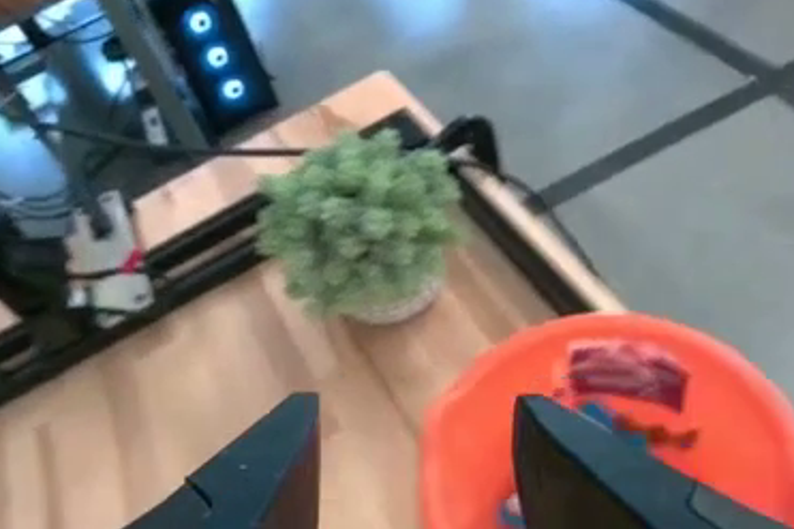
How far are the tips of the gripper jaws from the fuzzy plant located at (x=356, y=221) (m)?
0.371 m.
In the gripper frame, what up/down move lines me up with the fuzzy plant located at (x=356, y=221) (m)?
Down by 0.051 m.
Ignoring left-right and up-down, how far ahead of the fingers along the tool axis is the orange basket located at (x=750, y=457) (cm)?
18.8 cm.
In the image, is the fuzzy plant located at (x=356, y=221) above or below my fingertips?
Above.
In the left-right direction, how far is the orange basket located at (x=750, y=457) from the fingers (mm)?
Right by 169 mm.
